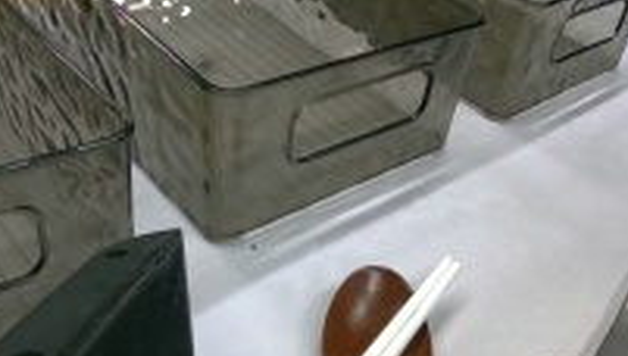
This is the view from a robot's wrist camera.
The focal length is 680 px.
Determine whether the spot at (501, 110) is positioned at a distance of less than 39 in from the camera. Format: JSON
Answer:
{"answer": true}
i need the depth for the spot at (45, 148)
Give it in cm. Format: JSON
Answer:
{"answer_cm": 31}
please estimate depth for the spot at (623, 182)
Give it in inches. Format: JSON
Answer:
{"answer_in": 15}
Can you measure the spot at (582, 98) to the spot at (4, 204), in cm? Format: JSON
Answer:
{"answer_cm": 36}
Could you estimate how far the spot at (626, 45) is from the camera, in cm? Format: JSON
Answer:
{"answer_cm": 47}
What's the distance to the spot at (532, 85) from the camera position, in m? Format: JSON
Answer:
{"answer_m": 0.40}
